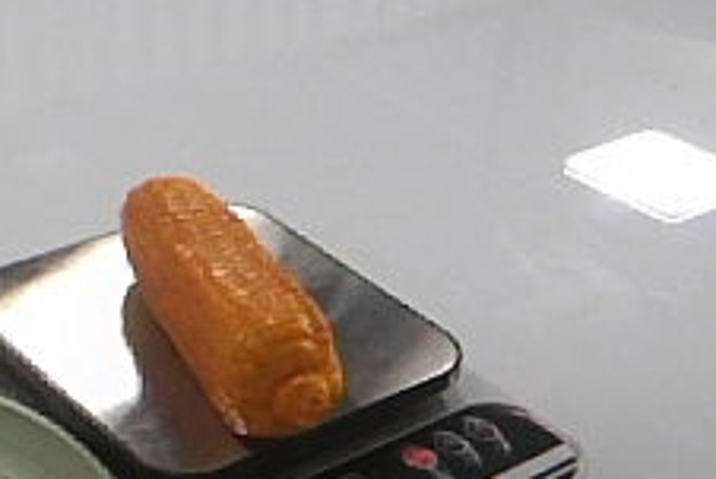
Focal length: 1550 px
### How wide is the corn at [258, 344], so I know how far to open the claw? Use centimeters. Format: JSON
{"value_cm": 4.3}

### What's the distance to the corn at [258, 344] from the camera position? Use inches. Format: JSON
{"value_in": 18.5}

